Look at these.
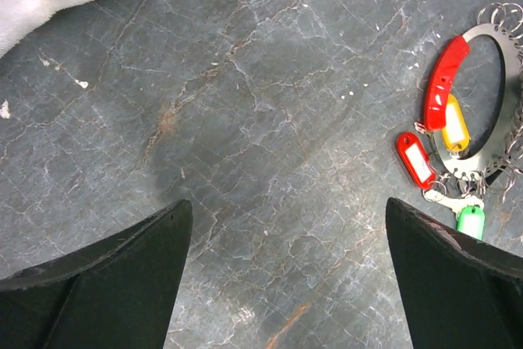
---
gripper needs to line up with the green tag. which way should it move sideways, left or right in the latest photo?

Right.

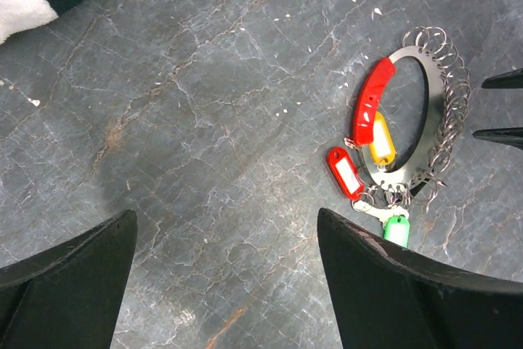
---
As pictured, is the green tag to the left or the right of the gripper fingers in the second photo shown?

Right.

